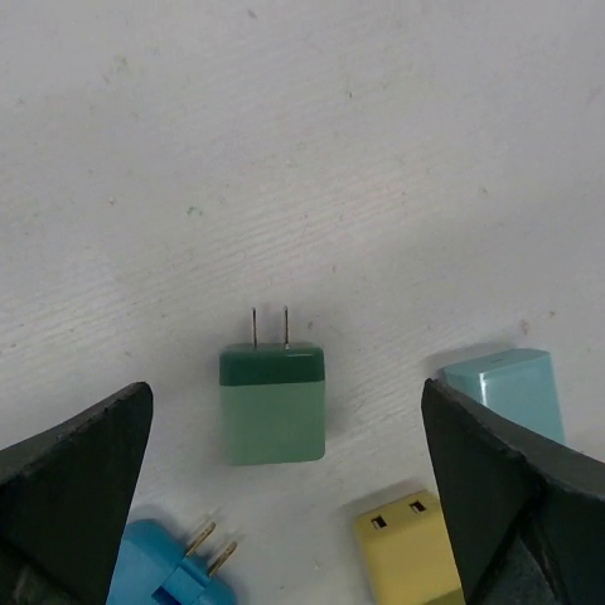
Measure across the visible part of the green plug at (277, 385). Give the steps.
Physical size ≈ 3.9 cm
Edge pixels: (221, 388), (324, 383)
Size in pixels = √((324 − 221)² + (388 − 383)²) = 103 px
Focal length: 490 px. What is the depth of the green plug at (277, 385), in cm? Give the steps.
Depth = focal length × physical size / size in pixels = 490 × 3.9 / 103 = 18.6 cm
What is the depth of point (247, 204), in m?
0.210
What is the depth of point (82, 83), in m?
0.200
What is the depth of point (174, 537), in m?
0.206
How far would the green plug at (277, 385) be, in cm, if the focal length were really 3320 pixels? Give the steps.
Depth = focal length × physical size / size in pixels = 3320 × 3.9 / 103 = 125.7 cm
